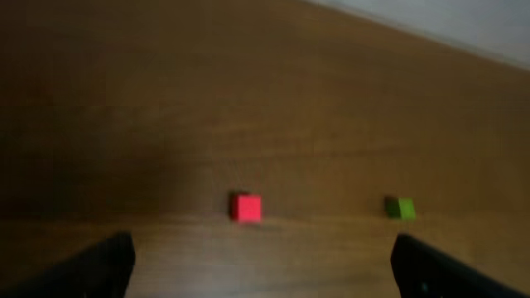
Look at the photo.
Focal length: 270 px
Input: Gust hitting the green cube seen at (398, 205) on its outward-facing side: would it move right or left in the photo?
Output: left
Input: Turning the camera which way, left or right, would fail to move the green cube seen at (398, 205) toward the centre of the frame?
Output: left
